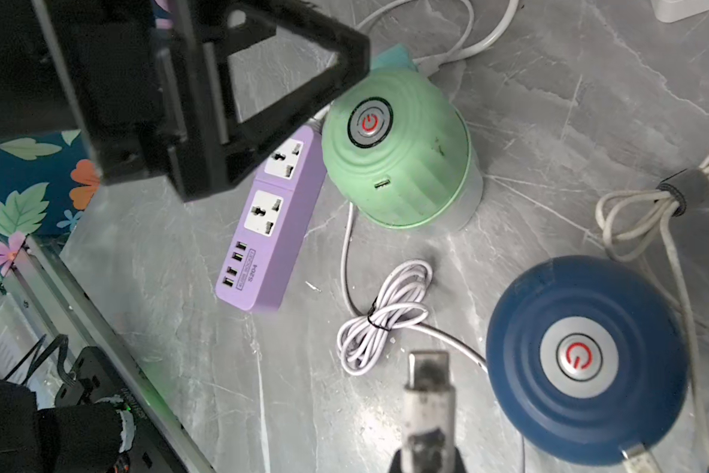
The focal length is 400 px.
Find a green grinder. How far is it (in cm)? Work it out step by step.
Pixel: (399, 153)
Endpoints: (351, 201), (456, 110)
Size in pixels = √((456 - 351)² + (201 - 110)²) = 139 px
Actual size ≈ 7.6 cm
Distance = focal length × actual size / size in pixels = 400 × 7.6 / 139 = 21.9 cm
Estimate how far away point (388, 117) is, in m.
0.217
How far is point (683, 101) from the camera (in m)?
0.274
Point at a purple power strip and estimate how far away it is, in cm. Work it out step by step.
Pixel: (251, 285)
Endpoints: (245, 206), (306, 228)
Size in pixels = √((306 - 245)² + (228 - 206)²) = 65 px
Actual size ≈ 5.9 cm
Distance = focal length × actual size / size in pixels = 400 × 5.9 / 65 = 36.3 cm
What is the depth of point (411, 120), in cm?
21.4
